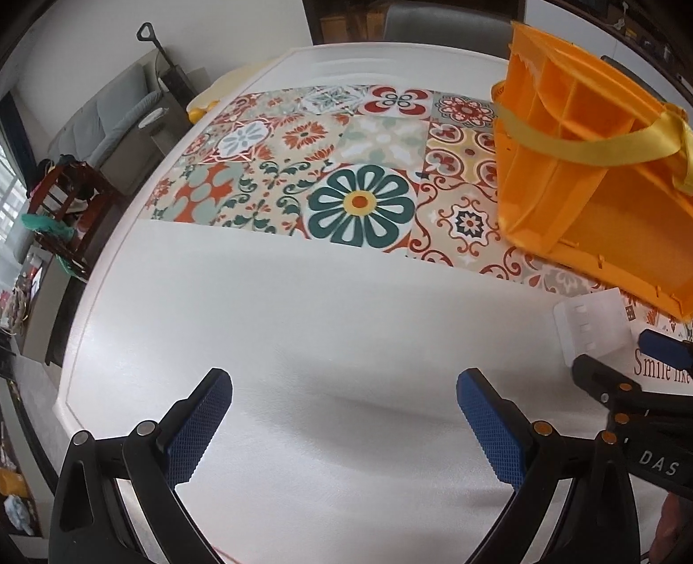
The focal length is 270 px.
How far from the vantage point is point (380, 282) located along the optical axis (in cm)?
19.0

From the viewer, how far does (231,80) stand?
1101mm

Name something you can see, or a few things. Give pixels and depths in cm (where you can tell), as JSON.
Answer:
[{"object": "table", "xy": [303, 302], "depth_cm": 19.1}, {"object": "floral tile band", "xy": [361, 204]}, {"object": "wooden chair", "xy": [67, 204]}, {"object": "yellow ribbon handle", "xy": [615, 142]}, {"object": "orange plastic organizer basket", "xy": [588, 178]}, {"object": "sofa", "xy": [112, 120]}]

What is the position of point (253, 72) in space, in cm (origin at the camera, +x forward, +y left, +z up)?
(109.1, 49.1, 113.1)

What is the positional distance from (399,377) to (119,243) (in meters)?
0.362

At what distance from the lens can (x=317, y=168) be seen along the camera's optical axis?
254 mm

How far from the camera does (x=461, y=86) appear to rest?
0.318 meters

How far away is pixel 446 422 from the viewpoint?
5.65 inches

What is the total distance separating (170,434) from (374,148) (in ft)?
0.921

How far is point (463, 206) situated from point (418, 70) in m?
0.330

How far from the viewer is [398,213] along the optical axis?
8.47 inches

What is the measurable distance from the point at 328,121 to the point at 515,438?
343 millimetres

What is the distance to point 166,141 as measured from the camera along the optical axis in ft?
4.128

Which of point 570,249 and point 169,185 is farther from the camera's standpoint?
point 169,185

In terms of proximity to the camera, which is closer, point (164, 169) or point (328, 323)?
point (328, 323)

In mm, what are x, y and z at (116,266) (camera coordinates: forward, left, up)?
(247, 281, 23)

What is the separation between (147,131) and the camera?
1.120 meters

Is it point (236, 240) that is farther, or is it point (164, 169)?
point (164, 169)
